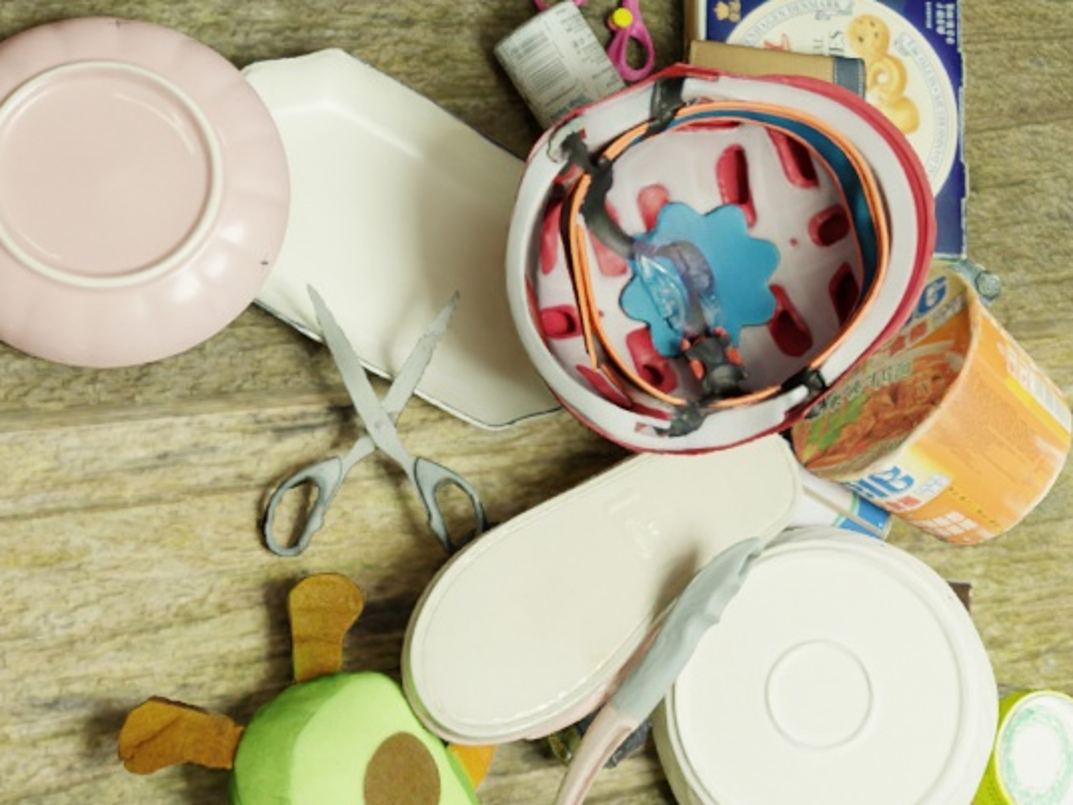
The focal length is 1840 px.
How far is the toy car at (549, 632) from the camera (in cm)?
105.5
